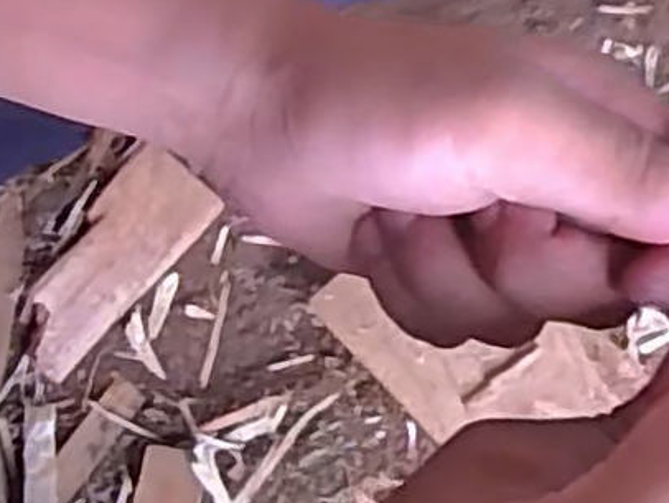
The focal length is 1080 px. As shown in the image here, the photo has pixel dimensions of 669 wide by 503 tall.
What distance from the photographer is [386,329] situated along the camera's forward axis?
2.174 ft

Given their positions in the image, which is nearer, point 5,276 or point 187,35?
point 187,35

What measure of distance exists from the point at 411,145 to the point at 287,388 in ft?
1.65

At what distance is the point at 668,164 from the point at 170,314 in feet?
1.73

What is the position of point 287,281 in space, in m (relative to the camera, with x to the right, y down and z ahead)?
(-0.033, 0.020, 0.735)

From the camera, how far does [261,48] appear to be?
0.24 metres

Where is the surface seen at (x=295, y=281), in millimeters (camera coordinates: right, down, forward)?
(-27, 20, 735)

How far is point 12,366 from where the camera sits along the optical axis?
27.33 inches

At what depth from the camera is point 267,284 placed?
0.73 m

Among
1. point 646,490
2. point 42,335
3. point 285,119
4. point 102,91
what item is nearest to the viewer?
point 646,490

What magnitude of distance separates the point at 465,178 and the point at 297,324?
51.2 centimetres

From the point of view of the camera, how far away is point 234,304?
28.82 inches

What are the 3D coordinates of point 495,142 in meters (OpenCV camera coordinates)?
(0.031, -0.022, 0.217)

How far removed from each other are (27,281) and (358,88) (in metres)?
0.51

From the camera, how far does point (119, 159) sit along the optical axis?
712 mm

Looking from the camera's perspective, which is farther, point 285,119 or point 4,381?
point 4,381

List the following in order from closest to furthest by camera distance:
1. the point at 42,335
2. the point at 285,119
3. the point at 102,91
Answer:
the point at 285,119
the point at 102,91
the point at 42,335

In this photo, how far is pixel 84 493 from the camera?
2.204 ft

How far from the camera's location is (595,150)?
22.1cm

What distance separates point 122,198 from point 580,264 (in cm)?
50.7

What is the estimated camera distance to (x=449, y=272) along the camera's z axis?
0.822 feet

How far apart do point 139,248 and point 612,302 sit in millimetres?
495
